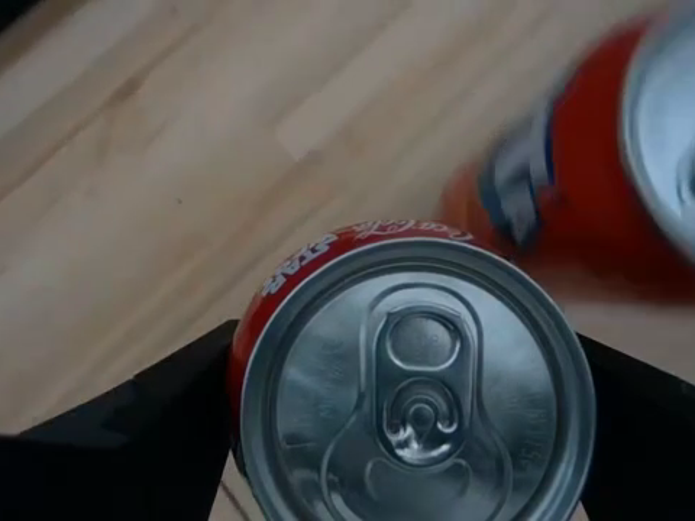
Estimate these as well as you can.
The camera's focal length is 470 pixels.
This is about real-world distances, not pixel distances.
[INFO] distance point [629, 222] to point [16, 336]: 269 millimeters.
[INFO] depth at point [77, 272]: 238 millimeters.
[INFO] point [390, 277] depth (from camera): 76 millimeters.
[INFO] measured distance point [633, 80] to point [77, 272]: 247 millimeters.
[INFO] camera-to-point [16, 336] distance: 235 millimeters.
